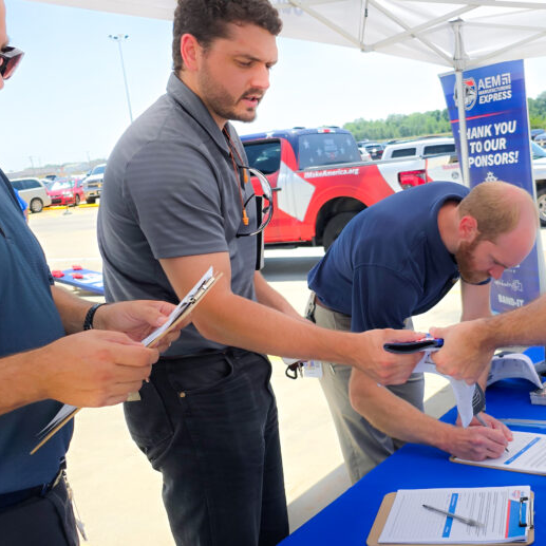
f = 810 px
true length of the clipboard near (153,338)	29 cm
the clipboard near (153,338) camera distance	87 cm
